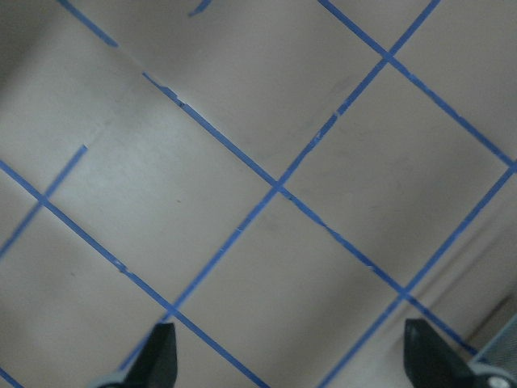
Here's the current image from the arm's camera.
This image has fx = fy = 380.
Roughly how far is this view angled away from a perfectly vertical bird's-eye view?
4°
